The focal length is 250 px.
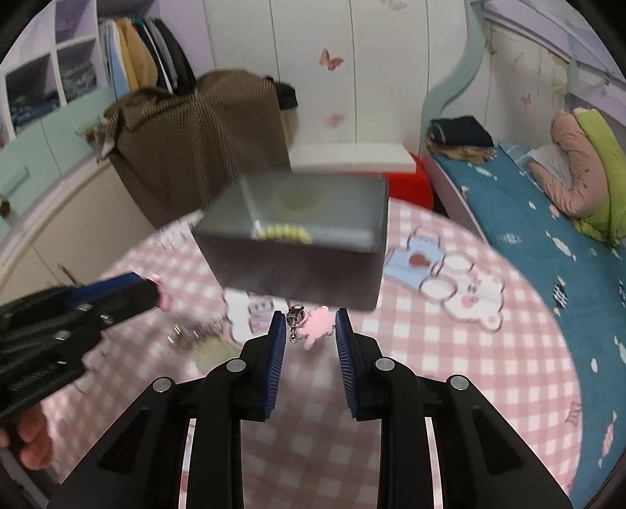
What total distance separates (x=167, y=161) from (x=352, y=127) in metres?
0.993

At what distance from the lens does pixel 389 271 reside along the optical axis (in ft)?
0.690

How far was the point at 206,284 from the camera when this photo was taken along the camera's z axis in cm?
22.1

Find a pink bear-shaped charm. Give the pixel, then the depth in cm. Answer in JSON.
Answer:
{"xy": [319, 328], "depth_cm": 12.6}

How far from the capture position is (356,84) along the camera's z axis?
41.52 inches

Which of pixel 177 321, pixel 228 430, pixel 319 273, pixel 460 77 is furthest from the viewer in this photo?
pixel 460 77

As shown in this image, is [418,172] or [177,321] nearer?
[177,321]

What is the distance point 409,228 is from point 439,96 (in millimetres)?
1261

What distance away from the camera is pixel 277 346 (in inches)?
3.71

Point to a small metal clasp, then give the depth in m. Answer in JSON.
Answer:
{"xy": [296, 316], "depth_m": 0.132}

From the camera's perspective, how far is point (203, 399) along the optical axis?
0.059m

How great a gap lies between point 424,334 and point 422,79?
54.03 inches

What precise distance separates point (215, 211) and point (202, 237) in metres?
0.035

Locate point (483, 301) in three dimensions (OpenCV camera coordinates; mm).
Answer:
(148, 39, 174)

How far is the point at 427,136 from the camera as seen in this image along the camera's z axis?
112.3cm

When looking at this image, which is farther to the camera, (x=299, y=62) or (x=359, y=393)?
(x=299, y=62)

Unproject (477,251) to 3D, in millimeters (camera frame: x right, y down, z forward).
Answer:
(170, -4, 213)

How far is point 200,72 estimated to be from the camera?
955 millimetres

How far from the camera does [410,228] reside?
24.6 cm
